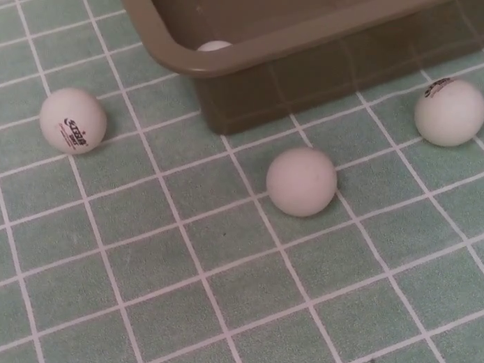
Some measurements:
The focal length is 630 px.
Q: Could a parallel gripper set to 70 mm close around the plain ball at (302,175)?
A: yes
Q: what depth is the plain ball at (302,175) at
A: That's 34.6 cm.
